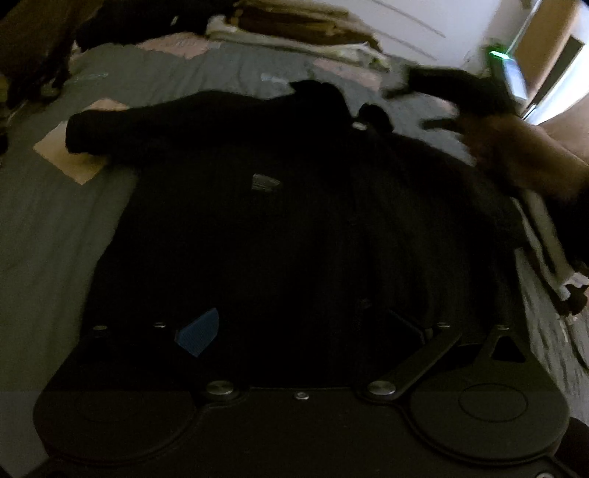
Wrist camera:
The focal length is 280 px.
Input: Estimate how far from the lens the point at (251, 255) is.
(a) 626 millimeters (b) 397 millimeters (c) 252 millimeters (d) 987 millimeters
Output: (c) 252 millimeters
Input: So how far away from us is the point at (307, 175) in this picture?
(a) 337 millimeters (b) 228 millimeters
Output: (a) 337 millimeters
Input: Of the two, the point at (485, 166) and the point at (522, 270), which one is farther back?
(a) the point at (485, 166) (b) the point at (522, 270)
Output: (b) the point at (522, 270)
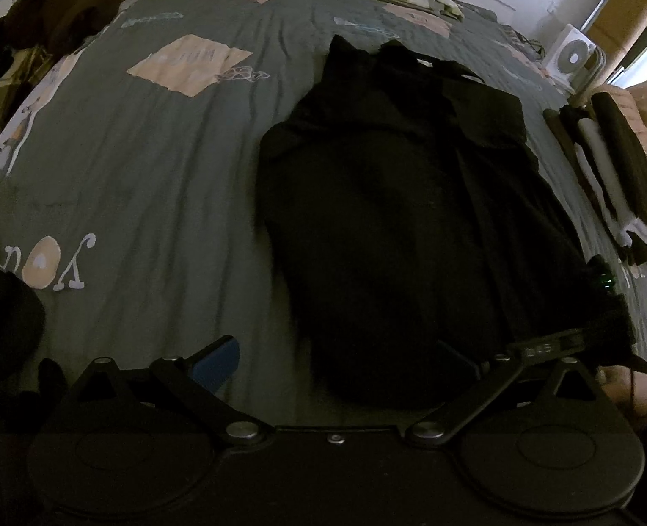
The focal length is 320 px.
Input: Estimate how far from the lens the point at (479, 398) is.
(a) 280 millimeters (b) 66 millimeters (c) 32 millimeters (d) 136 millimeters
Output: (b) 66 millimeters
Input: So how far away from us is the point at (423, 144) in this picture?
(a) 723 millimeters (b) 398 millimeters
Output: (b) 398 millimeters
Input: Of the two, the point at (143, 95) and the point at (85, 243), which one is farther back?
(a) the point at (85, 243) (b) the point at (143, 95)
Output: (b) the point at (143, 95)
